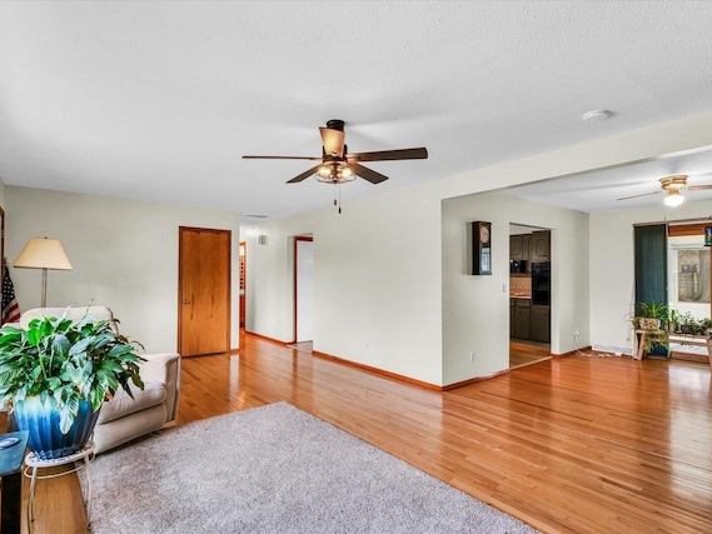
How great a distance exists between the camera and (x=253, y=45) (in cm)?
189

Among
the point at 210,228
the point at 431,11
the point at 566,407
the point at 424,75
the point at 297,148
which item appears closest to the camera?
the point at 431,11

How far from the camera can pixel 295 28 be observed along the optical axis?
177 centimetres

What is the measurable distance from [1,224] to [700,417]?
772cm

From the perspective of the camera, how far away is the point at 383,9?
65.5 inches

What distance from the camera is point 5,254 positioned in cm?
455

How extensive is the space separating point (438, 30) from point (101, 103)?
2133 mm

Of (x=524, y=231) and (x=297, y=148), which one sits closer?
(x=297, y=148)

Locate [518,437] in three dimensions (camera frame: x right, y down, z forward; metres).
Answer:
(1.34, 1.41, 3.29)

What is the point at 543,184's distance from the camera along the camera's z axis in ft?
16.0

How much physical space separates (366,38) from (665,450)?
3.61 m

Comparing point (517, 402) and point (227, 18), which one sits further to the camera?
point (517, 402)

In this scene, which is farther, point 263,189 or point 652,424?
point 263,189

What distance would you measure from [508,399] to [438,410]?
0.92m

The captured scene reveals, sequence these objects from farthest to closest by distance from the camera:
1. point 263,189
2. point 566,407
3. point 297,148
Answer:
point 263,189, point 566,407, point 297,148

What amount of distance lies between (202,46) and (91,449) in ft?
6.51

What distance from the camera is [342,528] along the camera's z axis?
2.06 metres

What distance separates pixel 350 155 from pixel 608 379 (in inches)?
183

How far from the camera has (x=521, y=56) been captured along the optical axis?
2.04 metres

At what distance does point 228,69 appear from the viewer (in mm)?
2098

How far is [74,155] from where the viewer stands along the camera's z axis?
11.6 feet

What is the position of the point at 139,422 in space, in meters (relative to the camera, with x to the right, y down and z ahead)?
(-1.69, 1.21, 2.97)

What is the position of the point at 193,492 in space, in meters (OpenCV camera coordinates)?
(-1.01, 1.39, 2.36)
